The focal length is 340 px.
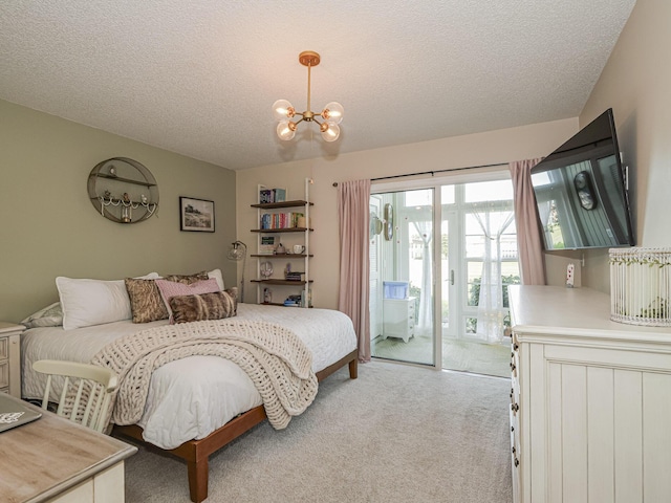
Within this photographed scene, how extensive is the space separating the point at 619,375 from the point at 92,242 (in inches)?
157

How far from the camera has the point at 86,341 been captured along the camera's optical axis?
7.55ft

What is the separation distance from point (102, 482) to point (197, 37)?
84.2 inches

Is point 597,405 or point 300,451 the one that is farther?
point 300,451

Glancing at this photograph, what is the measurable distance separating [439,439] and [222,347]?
160cm

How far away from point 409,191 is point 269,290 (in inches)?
92.4

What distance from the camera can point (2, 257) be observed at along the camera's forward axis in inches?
106

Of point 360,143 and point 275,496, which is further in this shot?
point 360,143

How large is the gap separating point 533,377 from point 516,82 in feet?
7.37

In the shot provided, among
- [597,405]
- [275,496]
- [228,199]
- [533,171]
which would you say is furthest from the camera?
[228,199]

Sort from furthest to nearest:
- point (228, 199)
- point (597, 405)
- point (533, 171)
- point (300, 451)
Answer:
point (228, 199) → point (533, 171) → point (300, 451) → point (597, 405)

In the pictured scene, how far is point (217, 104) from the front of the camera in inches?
111

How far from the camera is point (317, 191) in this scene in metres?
4.42

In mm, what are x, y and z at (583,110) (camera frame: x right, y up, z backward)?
(2161, 1229, -2945)

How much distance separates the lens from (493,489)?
1.82 meters

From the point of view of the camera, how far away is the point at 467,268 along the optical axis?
15.4 feet

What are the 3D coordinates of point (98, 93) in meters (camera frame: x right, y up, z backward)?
(-1.84, 1.22, -2.61)

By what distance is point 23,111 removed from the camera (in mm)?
2797

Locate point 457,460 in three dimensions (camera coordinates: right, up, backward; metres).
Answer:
(0.76, -1.29, -2.09)

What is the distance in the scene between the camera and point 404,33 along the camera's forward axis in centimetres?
193

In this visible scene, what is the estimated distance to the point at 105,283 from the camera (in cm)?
298

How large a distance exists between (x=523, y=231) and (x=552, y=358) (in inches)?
95.3
